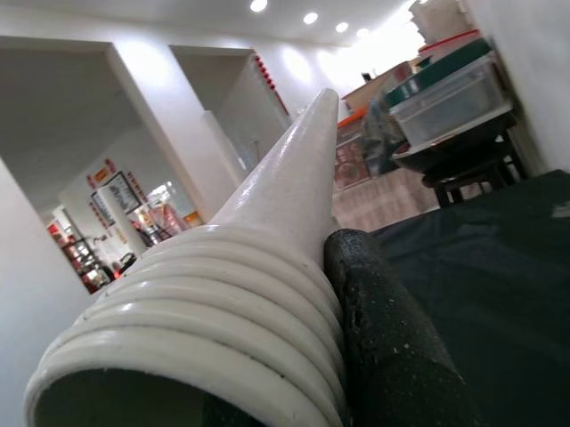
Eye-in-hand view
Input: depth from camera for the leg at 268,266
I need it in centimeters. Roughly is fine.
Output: Depth: 7 cm.
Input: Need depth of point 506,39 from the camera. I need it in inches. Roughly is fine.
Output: Depth: 32 in.
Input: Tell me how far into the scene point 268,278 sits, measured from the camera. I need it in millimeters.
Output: Estimated at 68 mm.
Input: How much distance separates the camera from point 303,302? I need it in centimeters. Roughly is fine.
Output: That's 7 cm.
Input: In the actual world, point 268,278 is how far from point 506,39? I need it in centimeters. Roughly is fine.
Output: The distance is about 98 cm.
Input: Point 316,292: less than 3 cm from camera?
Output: No
